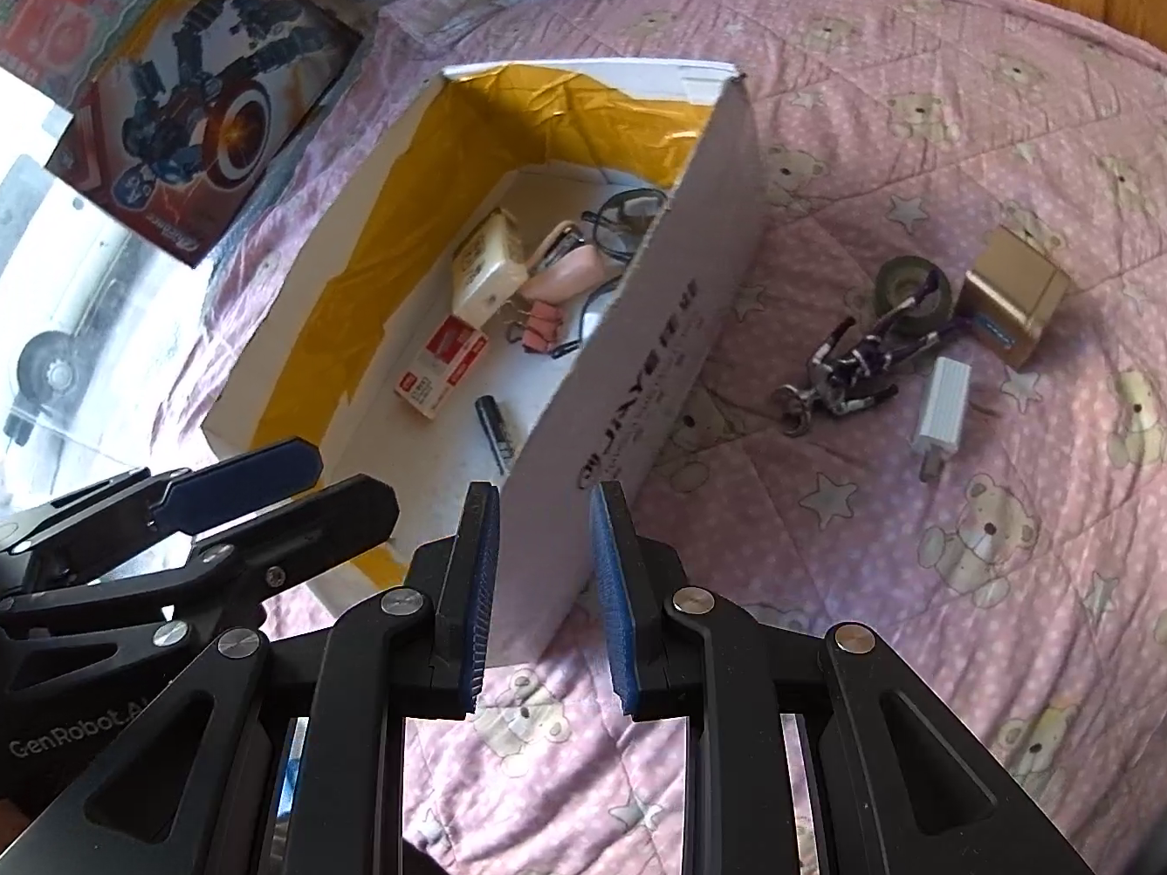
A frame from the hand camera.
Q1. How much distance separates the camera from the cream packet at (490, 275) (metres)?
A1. Looks like 0.332 metres.

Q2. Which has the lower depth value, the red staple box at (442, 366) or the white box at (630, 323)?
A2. The white box is closest.

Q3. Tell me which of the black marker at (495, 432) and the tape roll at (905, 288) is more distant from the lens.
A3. My answer is the black marker.

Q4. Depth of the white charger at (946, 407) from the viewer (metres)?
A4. The white charger at (946, 407) sits about 0.196 metres away.

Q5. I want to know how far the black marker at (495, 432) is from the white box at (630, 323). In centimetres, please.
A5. They're about 15.1 centimetres apart.

